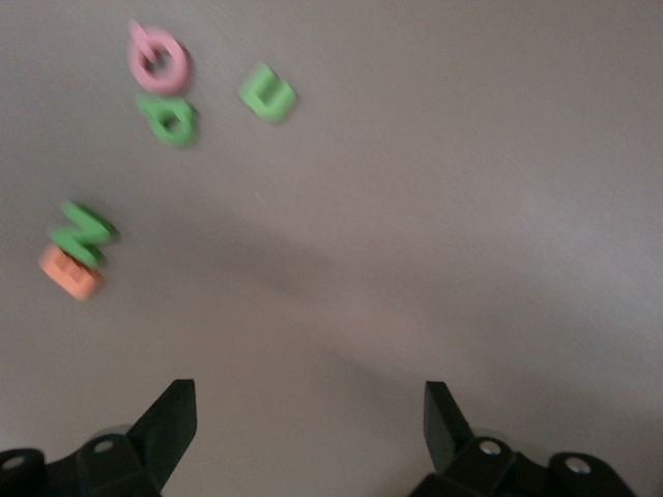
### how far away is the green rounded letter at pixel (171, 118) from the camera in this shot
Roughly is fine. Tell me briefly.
About 239 mm from the camera.

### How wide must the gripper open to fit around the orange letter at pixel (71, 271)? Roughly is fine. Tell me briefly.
That'd be about 20 mm.

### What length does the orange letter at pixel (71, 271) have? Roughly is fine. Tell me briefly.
It measures roughly 43 mm.

